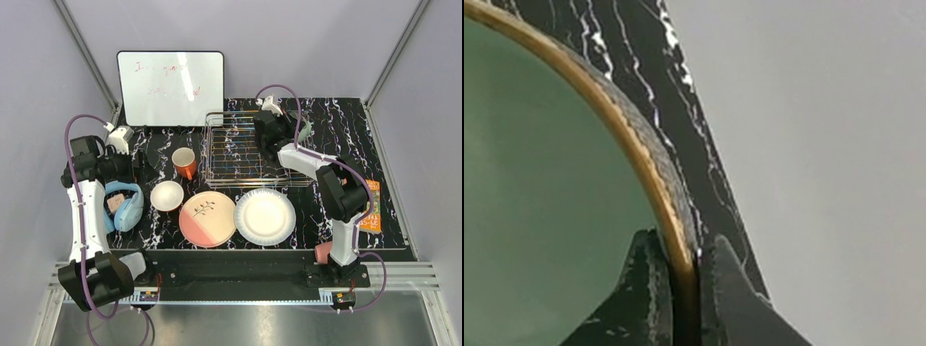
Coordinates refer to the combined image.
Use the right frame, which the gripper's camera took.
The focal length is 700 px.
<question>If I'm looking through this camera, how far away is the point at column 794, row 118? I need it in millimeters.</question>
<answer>It's 562 mm away.</answer>
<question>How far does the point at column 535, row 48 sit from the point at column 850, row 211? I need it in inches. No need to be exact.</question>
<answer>Close to 18 in.</answer>
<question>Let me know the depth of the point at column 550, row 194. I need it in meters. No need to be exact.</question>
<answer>Estimated at 0.16 m.</answer>
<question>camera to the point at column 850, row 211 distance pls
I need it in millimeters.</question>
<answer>I'd say 549 mm.</answer>
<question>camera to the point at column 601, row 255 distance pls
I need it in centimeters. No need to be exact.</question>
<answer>16 cm.</answer>
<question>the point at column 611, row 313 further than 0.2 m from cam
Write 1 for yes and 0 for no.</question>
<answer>0</answer>
